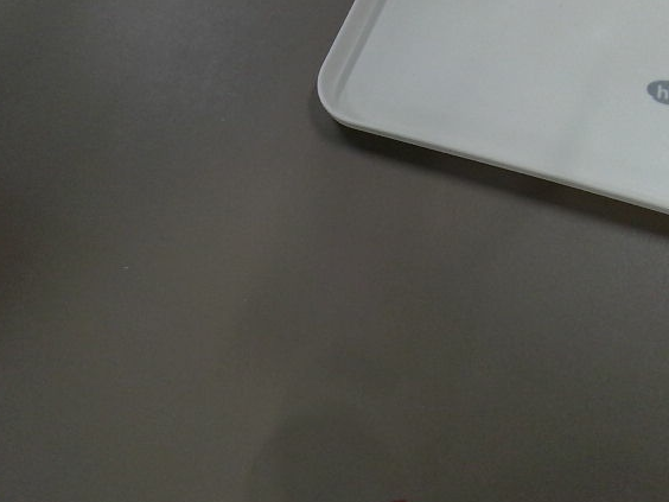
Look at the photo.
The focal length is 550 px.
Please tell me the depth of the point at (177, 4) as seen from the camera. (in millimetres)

418 millimetres

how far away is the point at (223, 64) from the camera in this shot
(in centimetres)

38.8 centimetres

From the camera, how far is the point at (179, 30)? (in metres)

0.408 metres

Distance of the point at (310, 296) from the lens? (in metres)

0.314 metres

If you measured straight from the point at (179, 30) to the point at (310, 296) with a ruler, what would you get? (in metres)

0.232 metres

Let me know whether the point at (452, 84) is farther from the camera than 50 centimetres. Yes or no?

no

